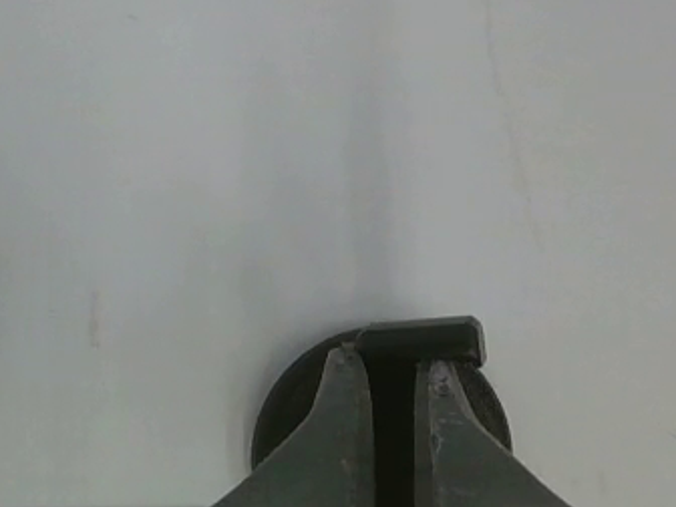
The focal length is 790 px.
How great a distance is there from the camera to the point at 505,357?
0.350 m

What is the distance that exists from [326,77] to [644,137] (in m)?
0.155

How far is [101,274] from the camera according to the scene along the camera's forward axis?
36.3 cm

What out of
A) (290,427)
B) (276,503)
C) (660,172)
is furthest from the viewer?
(660,172)

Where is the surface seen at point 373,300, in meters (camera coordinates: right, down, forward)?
(0.017, 0.021, 0.357)

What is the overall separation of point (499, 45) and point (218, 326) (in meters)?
0.188

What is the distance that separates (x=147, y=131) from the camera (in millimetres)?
374

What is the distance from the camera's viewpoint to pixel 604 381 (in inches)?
13.66

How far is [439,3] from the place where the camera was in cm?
38.0

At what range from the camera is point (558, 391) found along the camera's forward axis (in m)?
0.347

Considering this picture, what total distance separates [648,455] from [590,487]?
3.0cm

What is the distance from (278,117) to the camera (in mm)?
373

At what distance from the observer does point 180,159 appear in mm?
371

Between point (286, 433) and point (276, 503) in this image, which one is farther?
point (286, 433)

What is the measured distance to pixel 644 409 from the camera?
1.129 ft

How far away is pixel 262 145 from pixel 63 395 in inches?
5.58

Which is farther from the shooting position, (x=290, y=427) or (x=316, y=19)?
(x=316, y=19)

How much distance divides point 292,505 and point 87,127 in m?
0.324

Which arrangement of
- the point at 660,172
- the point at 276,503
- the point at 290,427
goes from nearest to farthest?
1. the point at 276,503
2. the point at 290,427
3. the point at 660,172

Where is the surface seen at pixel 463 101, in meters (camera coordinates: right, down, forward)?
(0.060, -0.072, 0.372)

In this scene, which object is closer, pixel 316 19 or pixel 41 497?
pixel 41 497

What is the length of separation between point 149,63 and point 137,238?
3.30 inches

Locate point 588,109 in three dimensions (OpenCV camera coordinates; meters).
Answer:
(0.121, -0.069, 0.369)
